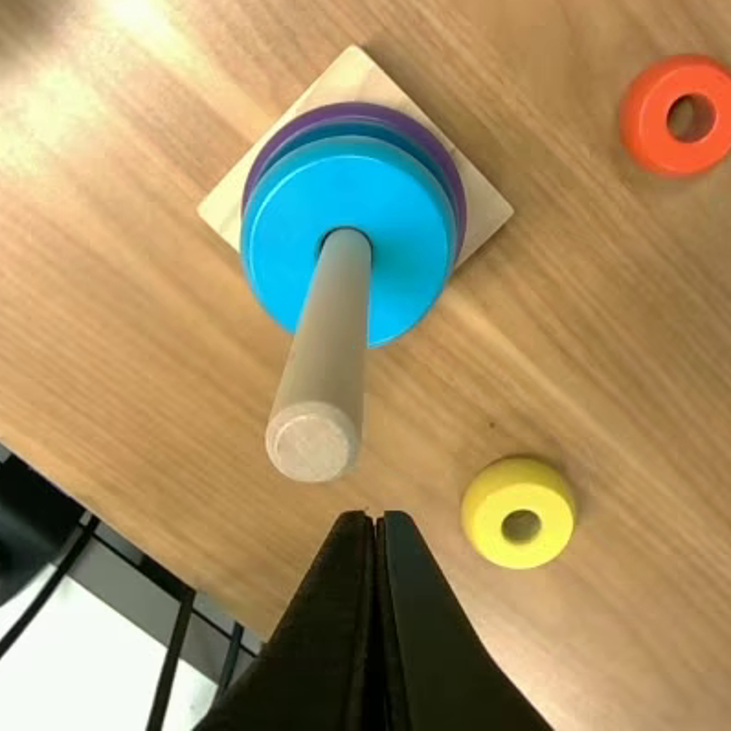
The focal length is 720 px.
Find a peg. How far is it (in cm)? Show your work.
Pixel: (331, 348)
Edges: (289, 352), (363, 360)
Size in the image = sqrt((363 - 289)^2 + (360 - 352)^2) = 74 px
Real size ≈ 1.3 cm
Distance from the camera = focal length * real size / size in the image = 720 * 1.3 / 74 = 12.6 cm
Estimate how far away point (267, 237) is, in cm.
20.6
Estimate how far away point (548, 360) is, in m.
0.30
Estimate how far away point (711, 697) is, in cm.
35.7
